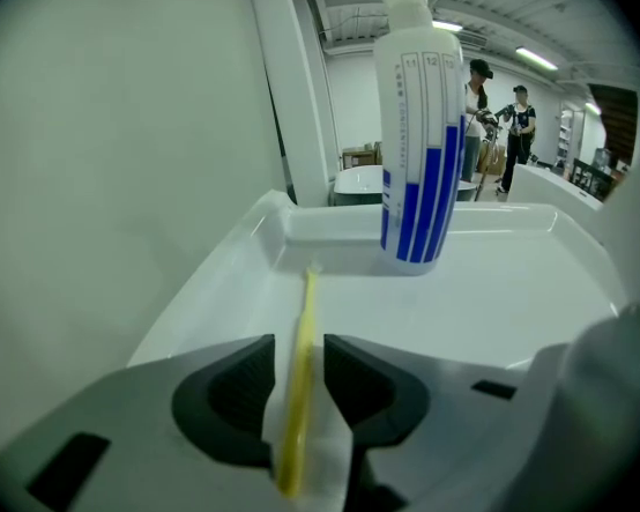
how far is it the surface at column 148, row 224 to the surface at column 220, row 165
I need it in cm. Straight line: 27.0 centimeters.
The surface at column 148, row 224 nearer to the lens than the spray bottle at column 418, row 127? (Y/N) N.
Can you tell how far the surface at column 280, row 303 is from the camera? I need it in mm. I'd estimate 153 millimeters.
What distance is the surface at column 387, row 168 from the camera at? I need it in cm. 11.9 centimeters or so.
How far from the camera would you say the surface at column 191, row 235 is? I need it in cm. Around 31.7 centimeters.
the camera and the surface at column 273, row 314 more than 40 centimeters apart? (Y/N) N.
